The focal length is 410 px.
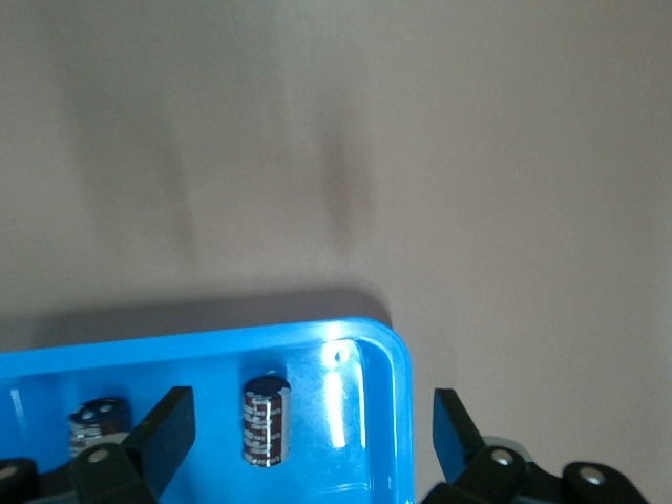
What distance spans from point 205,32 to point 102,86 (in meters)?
0.063

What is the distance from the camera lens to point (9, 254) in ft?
0.755

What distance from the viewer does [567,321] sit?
0.955 feet

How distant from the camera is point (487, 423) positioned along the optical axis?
30.0cm

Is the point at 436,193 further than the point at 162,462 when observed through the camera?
Yes

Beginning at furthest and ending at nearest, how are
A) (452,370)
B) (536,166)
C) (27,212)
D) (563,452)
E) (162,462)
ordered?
(563,452) > (452,370) > (536,166) > (27,212) > (162,462)

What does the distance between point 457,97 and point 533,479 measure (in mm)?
214

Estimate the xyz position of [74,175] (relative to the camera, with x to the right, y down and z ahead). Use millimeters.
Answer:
(-149, -45, 227)

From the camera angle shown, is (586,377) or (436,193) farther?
(586,377)

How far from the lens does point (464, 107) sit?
0.250 metres

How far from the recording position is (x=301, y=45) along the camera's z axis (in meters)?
0.230

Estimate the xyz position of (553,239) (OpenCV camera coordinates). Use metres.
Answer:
(0.146, -0.011, 0.276)

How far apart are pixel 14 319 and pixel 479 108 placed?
30.7 centimetres

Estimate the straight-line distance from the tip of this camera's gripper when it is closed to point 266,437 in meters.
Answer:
0.096

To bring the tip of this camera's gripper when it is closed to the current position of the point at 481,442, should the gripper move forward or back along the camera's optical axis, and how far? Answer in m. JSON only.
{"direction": "back", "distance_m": 0.050}

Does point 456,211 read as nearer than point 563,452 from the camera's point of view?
Yes

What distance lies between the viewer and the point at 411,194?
0.256 meters

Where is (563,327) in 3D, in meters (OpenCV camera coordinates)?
(0.161, 0.051, 0.292)

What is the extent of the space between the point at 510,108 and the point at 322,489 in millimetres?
287

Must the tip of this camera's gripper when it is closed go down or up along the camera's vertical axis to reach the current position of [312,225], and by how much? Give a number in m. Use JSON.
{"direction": "up", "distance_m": 0.082}

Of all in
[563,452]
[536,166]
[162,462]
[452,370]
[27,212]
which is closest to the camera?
[162,462]

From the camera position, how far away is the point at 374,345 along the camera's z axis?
24.4 centimetres

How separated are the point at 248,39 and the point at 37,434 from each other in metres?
0.269

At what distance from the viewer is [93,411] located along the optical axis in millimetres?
237

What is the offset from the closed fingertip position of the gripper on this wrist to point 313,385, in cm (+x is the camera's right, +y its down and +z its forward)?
(-0.7, 2.4, 10.7)

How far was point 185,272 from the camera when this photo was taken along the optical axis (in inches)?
9.70

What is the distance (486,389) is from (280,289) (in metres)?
0.166
